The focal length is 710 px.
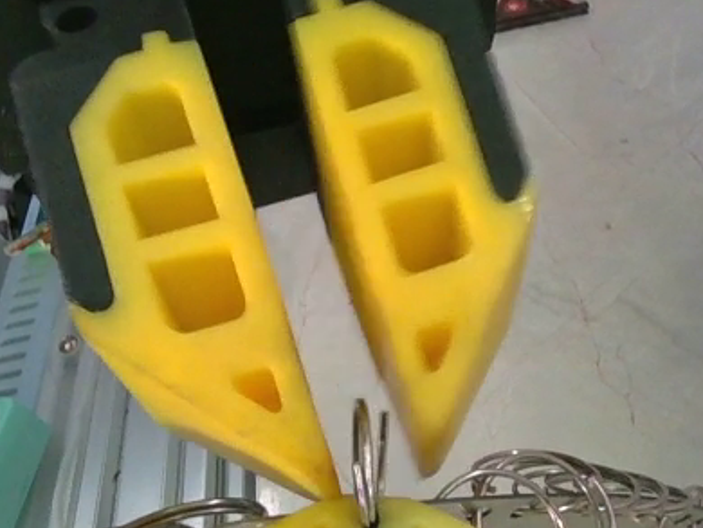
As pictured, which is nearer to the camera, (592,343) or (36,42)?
(36,42)

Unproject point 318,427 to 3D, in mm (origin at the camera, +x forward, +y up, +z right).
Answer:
(87, -20, -4)

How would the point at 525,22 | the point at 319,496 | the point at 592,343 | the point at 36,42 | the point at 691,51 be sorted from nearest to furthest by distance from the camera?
the point at 319,496 → the point at 36,42 → the point at 592,343 → the point at 691,51 → the point at 525,22

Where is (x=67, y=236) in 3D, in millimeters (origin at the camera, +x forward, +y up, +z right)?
(91, 3, -37)

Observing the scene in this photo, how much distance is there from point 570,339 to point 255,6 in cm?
22.5

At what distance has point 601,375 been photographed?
0.943 feet

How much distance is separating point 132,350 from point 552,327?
248 mm

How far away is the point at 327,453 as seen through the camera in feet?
0.286

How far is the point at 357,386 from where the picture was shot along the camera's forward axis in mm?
309

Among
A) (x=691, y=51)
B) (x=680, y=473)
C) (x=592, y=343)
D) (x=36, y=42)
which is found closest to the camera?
(x=36, y=42)

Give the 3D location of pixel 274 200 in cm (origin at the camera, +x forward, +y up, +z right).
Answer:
(15.6, 1.4, -1.7)

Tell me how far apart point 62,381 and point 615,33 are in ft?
1.213

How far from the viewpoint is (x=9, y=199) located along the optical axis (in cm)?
45.0

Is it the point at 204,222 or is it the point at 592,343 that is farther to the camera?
the point at 592,343

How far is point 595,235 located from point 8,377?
0.981 feet

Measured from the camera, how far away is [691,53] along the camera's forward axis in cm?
40.1

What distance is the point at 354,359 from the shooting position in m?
0.319

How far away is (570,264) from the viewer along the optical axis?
0.326 m

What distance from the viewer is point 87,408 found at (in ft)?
1.097

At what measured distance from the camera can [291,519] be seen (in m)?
0.082

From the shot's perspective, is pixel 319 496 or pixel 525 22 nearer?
pixel 319 496

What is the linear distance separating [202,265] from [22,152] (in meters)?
0.057
